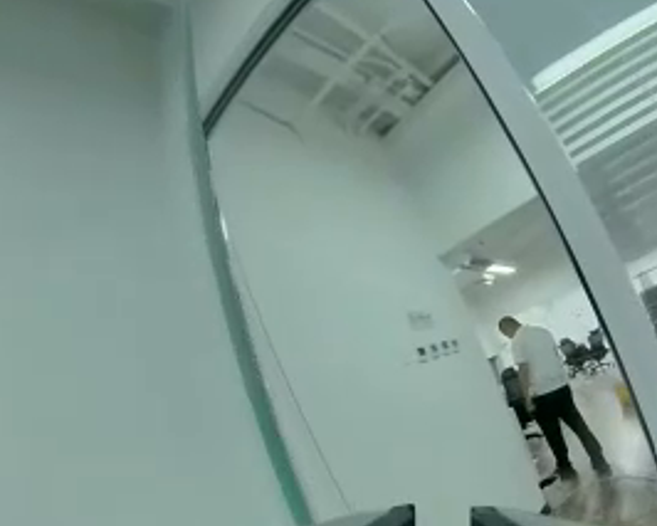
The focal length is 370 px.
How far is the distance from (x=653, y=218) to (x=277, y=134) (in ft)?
6.381

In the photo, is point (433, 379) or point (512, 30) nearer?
point (512, 30)

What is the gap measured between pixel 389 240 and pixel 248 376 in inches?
60.02

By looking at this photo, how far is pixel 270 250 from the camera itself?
1616 millimetres

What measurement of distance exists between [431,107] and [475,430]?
2.345m

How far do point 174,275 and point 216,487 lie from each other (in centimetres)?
67.4

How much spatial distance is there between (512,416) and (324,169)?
213.7cm

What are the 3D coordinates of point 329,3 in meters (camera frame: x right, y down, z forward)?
(-0.064, -1.454, 1.979)

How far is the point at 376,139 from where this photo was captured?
9.722 feet

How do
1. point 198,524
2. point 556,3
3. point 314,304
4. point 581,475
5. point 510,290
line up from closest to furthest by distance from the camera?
point 556,3, point 198,524, point 314,304, point 581,475, point 510,290

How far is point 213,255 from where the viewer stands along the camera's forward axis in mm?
1106

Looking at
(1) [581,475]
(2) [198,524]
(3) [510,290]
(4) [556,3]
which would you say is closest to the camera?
(4) [556,3]

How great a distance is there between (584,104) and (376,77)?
2.254 metres

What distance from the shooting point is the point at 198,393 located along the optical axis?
1.124m

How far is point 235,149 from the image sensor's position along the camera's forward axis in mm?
1788

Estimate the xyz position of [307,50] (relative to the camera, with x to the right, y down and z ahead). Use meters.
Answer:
(-0.171, -1.256, 2.175)

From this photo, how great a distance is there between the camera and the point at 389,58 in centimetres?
231.9

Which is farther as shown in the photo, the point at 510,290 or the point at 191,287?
the point at 510,290

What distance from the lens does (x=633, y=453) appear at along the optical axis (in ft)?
6.601

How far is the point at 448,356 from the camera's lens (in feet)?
6.977

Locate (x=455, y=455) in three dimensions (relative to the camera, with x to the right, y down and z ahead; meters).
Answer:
(0.625, 1.005, 1.697)

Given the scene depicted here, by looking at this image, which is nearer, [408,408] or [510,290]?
[408,408]

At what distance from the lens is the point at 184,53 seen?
1525mm
